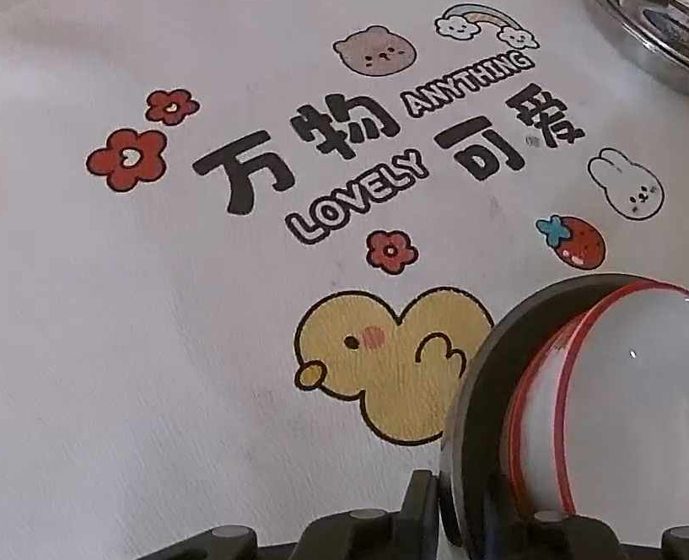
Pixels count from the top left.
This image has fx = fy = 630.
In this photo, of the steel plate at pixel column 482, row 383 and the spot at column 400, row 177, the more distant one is the spot at column 400, row 177.
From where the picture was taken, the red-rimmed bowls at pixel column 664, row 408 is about 14.8 centimeters away.
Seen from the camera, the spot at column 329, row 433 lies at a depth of 19.3 centimeters.
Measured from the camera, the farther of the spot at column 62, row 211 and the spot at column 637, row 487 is the spot at column 62, row 211.
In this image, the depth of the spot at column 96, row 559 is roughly 16.0 centimeters.
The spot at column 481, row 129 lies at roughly 27.2 centimeters from the camera.
